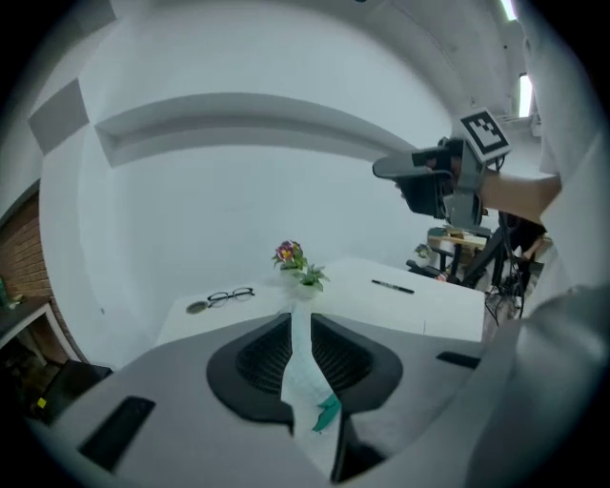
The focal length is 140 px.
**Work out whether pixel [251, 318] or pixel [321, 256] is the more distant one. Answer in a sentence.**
Depth comparison of pixel [251, 318] and pixel [321, 256]: the farther is pixel [321, 256].

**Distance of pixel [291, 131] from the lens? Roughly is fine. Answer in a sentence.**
The range from the camera to pixel [291, 131] is 60 centimeters.

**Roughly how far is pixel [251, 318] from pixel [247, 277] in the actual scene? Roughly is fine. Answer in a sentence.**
A straight line from pixel [251, 318] to pixel [247, 277] would be 34 centimeters long.

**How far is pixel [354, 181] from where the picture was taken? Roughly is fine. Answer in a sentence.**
From the viewpoint of this photo, pixel [354, 181] is 79 centimeters away.

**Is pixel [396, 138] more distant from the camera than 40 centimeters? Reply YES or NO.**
YES

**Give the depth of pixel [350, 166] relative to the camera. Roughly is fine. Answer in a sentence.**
Pixel [350, 166] sits 76 centimeters from the camera.

